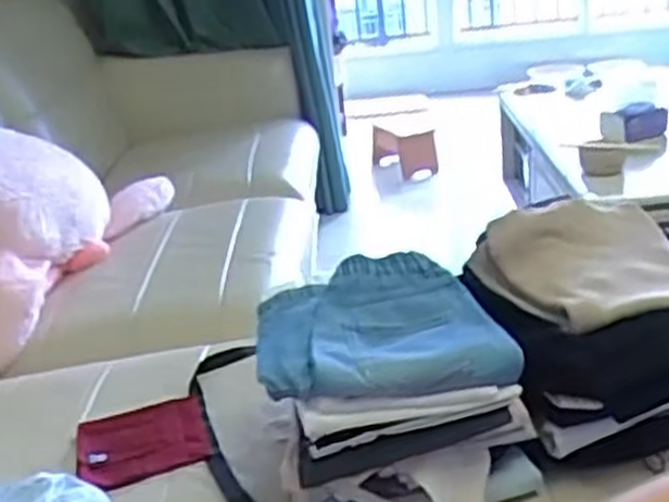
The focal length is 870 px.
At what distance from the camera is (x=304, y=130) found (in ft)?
8.013

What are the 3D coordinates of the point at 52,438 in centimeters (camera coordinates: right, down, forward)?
(-42.4, 28.2, 131.9)

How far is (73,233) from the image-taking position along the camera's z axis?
180.6cm

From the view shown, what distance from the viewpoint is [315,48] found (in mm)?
2669

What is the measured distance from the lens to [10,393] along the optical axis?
1.422 metres

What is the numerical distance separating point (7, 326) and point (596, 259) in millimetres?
1086

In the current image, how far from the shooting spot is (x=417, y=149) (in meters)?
2.955

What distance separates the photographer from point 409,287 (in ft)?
3.467

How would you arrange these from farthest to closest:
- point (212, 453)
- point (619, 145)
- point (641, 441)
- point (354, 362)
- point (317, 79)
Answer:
point (317, 79) → point (619, 145) → point (212, 453) → point (641, 441) → point (354, 362)

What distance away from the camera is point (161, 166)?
2.604 meters

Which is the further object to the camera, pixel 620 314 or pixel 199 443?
pixel 199 443

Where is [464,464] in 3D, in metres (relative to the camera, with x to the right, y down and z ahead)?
(0.147, 0.241, 0.973)

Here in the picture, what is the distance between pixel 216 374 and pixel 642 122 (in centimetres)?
118.2

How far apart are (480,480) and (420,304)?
0.702 ft

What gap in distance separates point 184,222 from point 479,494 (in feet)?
3.621

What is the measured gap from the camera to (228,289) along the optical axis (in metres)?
1.708

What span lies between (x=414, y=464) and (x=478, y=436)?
0.078 metres

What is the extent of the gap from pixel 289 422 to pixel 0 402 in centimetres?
51.8

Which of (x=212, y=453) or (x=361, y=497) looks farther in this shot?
(x=212, y=453)

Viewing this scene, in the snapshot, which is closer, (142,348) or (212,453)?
(212,453)

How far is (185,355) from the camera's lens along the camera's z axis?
1.410 metres

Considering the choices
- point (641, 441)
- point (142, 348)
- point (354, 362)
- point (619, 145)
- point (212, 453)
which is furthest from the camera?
point (619, 145)

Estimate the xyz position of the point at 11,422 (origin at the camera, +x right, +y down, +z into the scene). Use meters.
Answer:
(-0.498, 0.264, 1.354)
